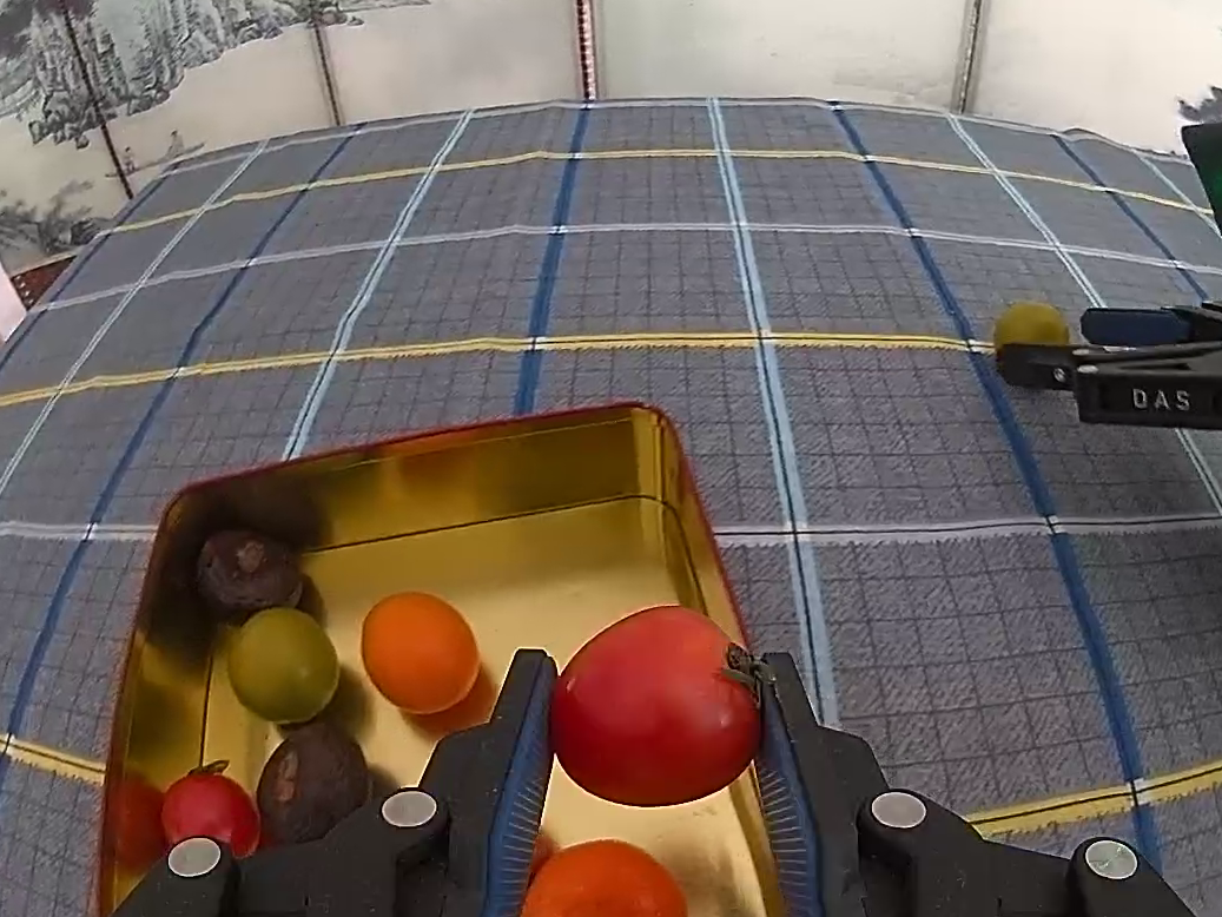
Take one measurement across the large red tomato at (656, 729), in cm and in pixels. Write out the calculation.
Real size ≈ 3.2 cm
Opposite edges: (619, 619), (682, 804)
Apparent size = √((682 − 619)² + (804 − 619)²) = 195 px
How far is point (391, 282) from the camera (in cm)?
37.5
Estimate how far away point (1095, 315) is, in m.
0.294
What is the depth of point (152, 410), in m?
0.316
